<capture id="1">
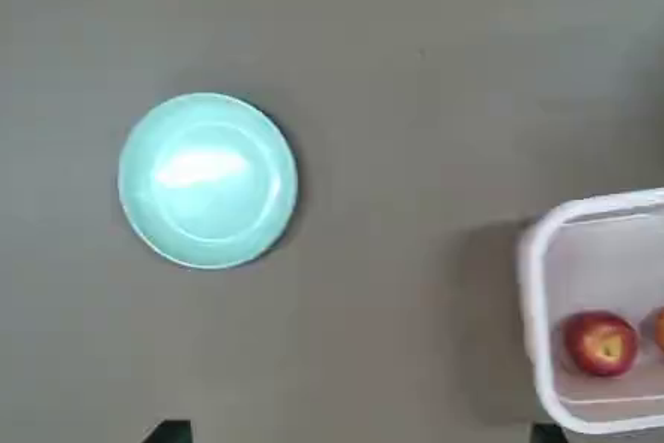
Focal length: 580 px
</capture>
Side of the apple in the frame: right.
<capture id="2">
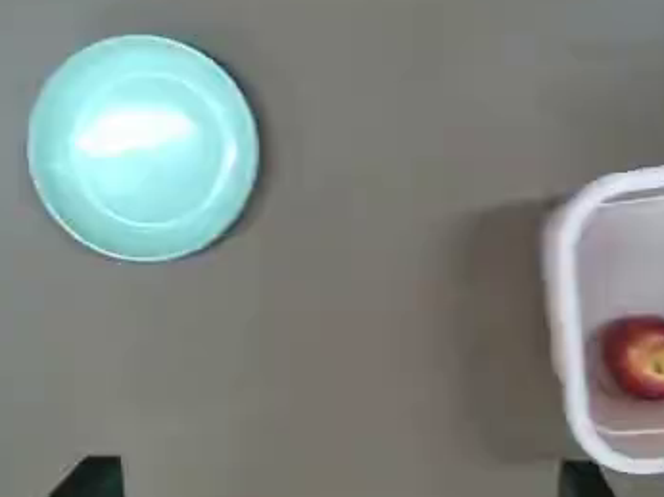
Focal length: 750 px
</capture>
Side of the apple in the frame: right.
